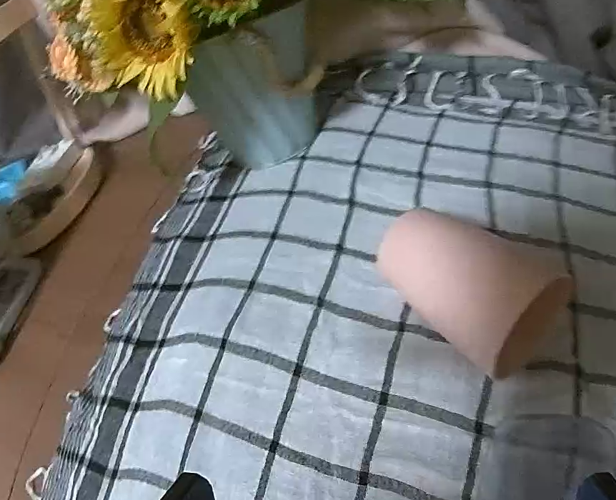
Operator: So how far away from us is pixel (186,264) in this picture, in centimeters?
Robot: about 38.0 cm
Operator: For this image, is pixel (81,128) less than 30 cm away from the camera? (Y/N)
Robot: N
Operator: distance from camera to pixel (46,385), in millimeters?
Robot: about 351 mm
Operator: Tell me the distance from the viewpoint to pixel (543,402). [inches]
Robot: about 8.7 in
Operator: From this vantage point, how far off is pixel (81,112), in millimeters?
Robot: about 615 mm
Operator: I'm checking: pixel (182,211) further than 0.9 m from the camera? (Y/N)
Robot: N
